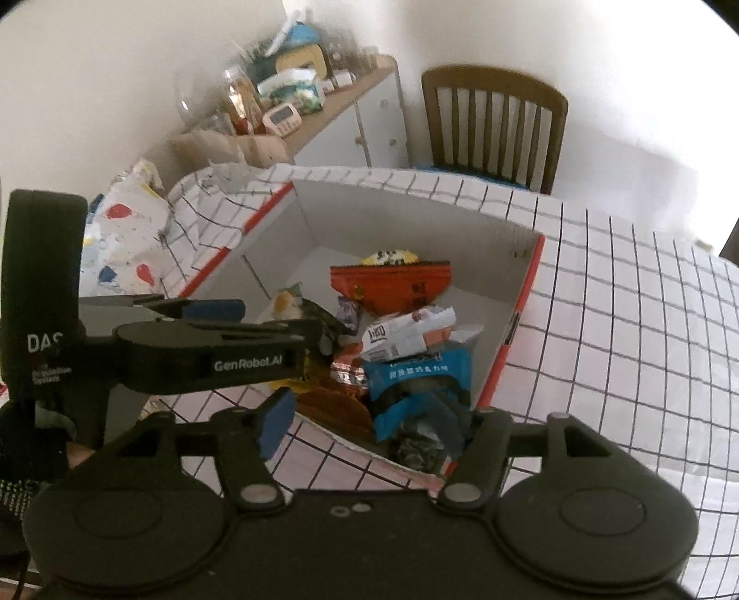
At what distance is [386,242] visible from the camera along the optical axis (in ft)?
1.186

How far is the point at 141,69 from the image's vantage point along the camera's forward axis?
1.645 ft

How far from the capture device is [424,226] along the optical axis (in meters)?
0.316

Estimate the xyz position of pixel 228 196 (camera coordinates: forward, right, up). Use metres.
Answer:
(0.546, -0.234, 0.207)

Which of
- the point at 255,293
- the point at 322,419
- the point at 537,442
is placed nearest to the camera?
the point at 537,442

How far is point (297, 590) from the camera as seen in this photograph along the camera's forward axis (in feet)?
0.115

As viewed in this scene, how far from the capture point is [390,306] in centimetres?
29.5

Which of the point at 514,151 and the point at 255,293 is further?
the point at 514,151

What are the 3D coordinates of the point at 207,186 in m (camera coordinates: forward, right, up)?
(0.560, -0.287, 0.238)

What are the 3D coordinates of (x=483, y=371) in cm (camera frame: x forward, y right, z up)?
(29.7, 11.0, -5.2)

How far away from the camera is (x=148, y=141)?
60.1 cm

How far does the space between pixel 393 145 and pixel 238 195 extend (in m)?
0.591

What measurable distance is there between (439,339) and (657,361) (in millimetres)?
255

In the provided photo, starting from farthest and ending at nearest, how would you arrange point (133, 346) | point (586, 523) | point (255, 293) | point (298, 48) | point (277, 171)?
point (298, 48)
point (277, 171)
point (255, 293)
point (133, 346)
point (586, 523)

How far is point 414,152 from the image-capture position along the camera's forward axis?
1.085m

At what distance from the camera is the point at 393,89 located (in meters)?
0.873

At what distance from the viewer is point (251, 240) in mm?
338

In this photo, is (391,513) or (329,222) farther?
(329,222)

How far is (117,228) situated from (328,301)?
0.373m

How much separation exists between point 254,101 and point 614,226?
667mm

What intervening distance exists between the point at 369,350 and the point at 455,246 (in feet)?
0.460

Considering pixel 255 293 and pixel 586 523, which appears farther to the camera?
pixel 255 293

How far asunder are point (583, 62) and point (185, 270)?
106.1 centimetres
